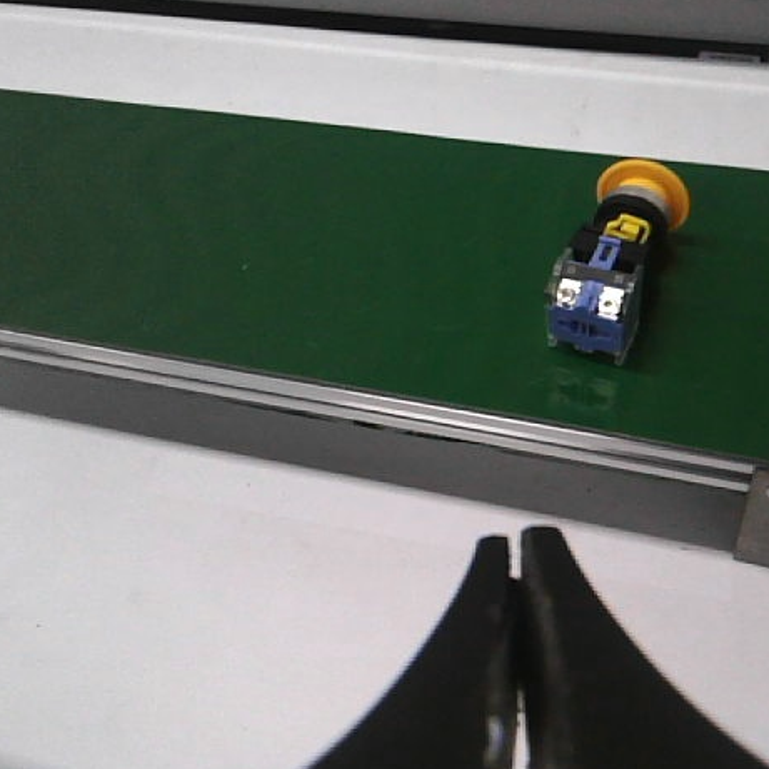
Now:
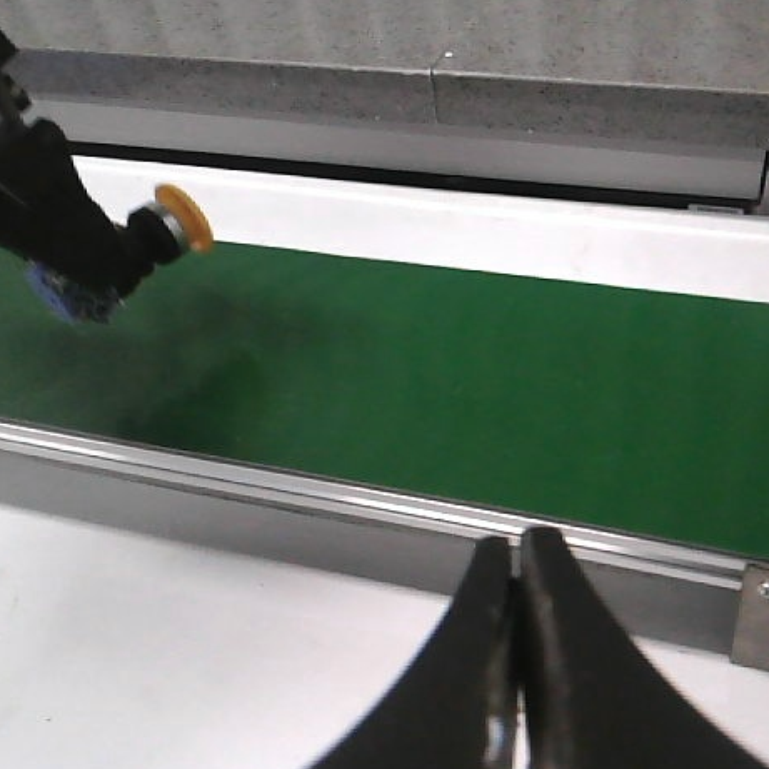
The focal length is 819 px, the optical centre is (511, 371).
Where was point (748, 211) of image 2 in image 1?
[765, 58]
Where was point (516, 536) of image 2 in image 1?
[510, 440]
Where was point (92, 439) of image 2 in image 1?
[52, 339]
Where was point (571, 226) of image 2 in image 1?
[568, 80]
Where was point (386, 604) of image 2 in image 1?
[378, 503]
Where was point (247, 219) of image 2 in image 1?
[211, 78]
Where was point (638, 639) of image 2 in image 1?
[638, 535]
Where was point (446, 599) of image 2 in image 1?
[440, 496]
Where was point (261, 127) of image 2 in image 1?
out of view
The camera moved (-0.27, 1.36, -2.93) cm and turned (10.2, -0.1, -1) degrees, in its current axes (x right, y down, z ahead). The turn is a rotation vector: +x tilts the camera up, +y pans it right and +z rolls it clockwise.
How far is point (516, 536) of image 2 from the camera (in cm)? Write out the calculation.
In image 1: (510, 440)
Lens distortion: small
Corrected for the turn = (510, 440) rotated by (-10.2, 0.1, 1) degrees = (509, 591)
Parallax in y = 591 − 536 = 55 px
Pixels from centre = 591 − 371 = 220 px
Depth = (focal length × move down − pixels from centre × move ahead) ÷ parallax = (819 × 1.36 − 220 × (-2.93)) ÷ 55 = (1113.84 − (-644.6)) ÷ 55 = 1758.44 ÷ 55 = 32.0 cm
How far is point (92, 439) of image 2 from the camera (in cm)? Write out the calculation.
In image 1: (52, 339)
Lens distortion: small
Corrected for the turn = (52, 339) rotated by (-10.2, 0.1, 1) degrees = (50, 477)
Parallax in x = 50 − 92 = -42 px
Pixels from centre = 50 − 511 = -461 px
Depth = (focal length × move right − pixels from centre × move ahead) ÷ parallax = (819 × (-0.27) − (-461) × (-2.93)) ÷ (-42) = (-221.13 − 1350.73) ÷ (-42) = -1571.86 ÷ (-42) = 37.4 cm
